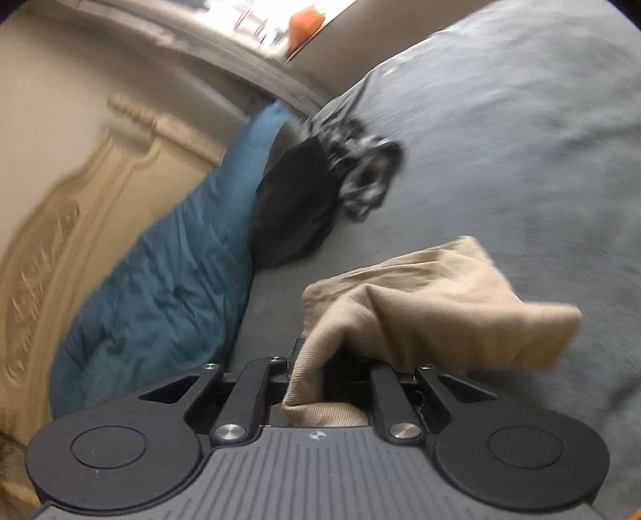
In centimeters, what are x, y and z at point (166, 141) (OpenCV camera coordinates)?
(-69.6, -61.2, 116.0)

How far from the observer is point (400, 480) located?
44 millimetres

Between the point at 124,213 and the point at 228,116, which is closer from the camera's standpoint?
the point at 124,213

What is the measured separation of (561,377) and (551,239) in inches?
4.94

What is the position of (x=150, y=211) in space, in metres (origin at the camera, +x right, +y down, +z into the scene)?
(-0.697, -0.264, 1.091)

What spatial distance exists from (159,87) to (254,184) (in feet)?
3.502

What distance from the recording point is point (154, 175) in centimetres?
111.6

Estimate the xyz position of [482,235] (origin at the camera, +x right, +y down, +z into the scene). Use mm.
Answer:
(169, -40, 273)

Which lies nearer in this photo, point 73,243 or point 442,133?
point 442,133

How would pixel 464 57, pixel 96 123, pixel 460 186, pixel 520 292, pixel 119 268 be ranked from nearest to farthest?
pixel 520 292 → pixel 460 186 → pixel 464 57 → pixel 119 268 → pixel 96 123

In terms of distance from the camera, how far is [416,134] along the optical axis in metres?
0.421

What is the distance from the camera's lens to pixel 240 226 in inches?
26.94

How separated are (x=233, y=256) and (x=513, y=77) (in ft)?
2.140

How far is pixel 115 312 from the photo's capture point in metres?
0.637

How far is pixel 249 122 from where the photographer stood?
0.930 meters

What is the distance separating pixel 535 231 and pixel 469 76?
0.325m

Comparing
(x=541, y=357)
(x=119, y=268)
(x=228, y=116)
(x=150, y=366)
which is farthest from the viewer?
(x=228, y=116)

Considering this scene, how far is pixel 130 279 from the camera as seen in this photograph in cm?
72.3

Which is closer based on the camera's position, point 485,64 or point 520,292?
point 520,292

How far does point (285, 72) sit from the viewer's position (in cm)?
128.2

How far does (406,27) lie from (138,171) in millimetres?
1351

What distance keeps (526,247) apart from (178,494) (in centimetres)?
29.5

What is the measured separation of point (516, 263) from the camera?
0.716 feet
